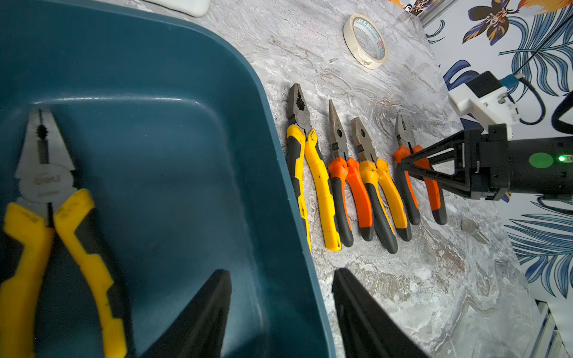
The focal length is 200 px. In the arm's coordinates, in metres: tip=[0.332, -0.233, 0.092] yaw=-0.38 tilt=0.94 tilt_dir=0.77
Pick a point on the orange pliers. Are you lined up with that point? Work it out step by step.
Orange pliers: at (345, 167)
Spot straight below the gripper: (236, 269)
Gap right in the image ≈ 0.112 m
Gap up in the image ≈ 0.095 m
Image right, in the arm's axes = (cos(yaw), sin(yaw)) = (cos(-0.38), sin(-0.38)) = (0.929, -0.371)
Image up, in the arm's axes = (-sin(yaw), cos(yaw)) = (0.371, 0.929)
Move = gap right · image right + gap up · image up = 0.112 · (0.929, -0.371) + 0.095 · (0.371, 0.929) = (0.139, 0.047) m
New position = tip + move = (0.332, -0.233) + (0.139, 0.047) = (0.471, -0.186) m
Distance to move = √(0.139² + 0.047²) = 0.147 m
Lined up (within 0.02 m)? 0.147 ≥ 0.02, so no
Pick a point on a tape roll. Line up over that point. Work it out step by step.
Tape roll: at (359, 21)
Spot straight below the gripper: (236, 269)
Gap right in the image ≈ 0.190 m
Gap up in the image ≈ 0.374 m
Image right, in the arm's axes = (cos(yaw), sin(yaw)) = (cos(-0.38), sin(-0.38)) = (0.929, -0.371)
Image up, in the arm's axes = (-sin(yaw), cos(yaw)) = (0.371, 0.929)
Move = gap right · image right + gap up · image up = 0.190 · (0.929, -0.371) + 0.374 · (0.371, 0.929) = (0.315, 0.277) m
New position = tip + move = (0.332, -0.233) + (0.315, 0.277) = (0.647, 0.044) m
Distance to move = √(0.315² + 0.277²) = 0.419 m
Already lined up (within 0.02 m)? 0.419 ≥ 0.02, so no
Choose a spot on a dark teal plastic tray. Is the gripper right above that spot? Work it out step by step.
Dark teal plastic tray: at (154, 95)
Spot straight below the gripper: (236, 269)
Gap right in the image ≈ -0.079 m
Gap up in the image ≈ 0.121 m
Image right, in the arm's axes = (cos(yaw), sin(yaw)) = (cos(-0.38), sin(-0.38)) = (0.929, -0.371)
Image up, in the arm's axes = (-sin(yaw), cos(yaw)) = (0.371, 0.929)
Move = gap right · image right + gap up · image up = -0.079 · (0.929, -0.371) + 0.121 · (0.371, 0.929) = (-0.028, 0.142) m
New position = tip + move = (0.332, -0.233) + (-0.028, 0.142) = (0.304, -0.091) m
Distance to move = √((-0.028)² + 0.142²) = 0.145 m
Lined up (within 0.02 m)? 0.145 ≥ 0.02, so no
